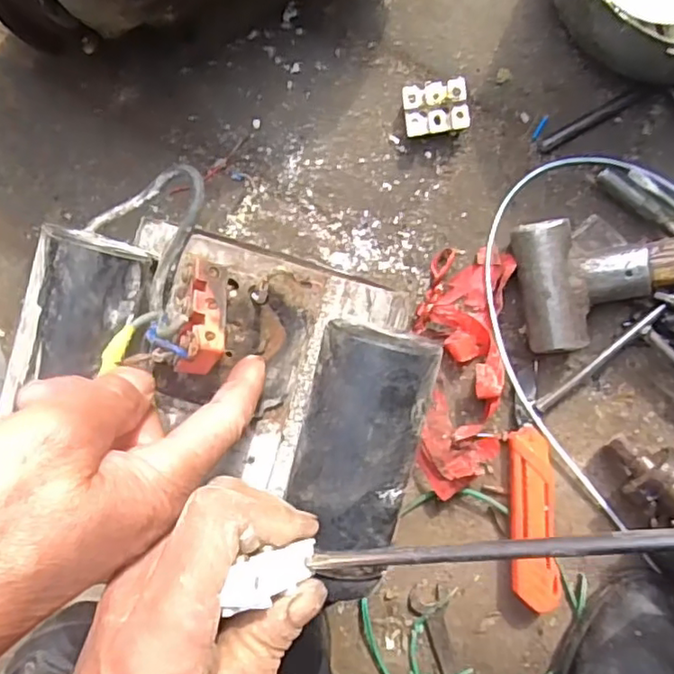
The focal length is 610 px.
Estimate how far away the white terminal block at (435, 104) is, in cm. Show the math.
Edges: (403, 112), (468, 103)
Real size across the line of sight ~ 4.7 cm
Apparent size = sqrt((468 - 403)**2 + (112 - 103)**2) = 66 px
Depth = focal length * real size / apparent size = 610 * 4.7 / 66 = 43.4 cm
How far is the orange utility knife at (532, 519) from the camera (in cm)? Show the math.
Edges: (529, 425), (538, 614)
Real size across the line of sight ~ 14.2 cm
Apparent size = sqrt((538 - 529)**2 + (614 - 425)**2) = 189 px
Depth = focal length * real size / apparent size = 610 * 14.2 / 189 = 45.8 cm
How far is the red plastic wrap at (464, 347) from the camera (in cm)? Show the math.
Edges: (457, 252), (437, 497)
Real size across the line of sight ~ 18.1 cm
Apparent size = sqrt((457 - 437)**2 + (497 - 252)**2) = 246 px
Depth = focal length * real size / apparent size = 610 * 18.1 / 246 = 44.9 cm
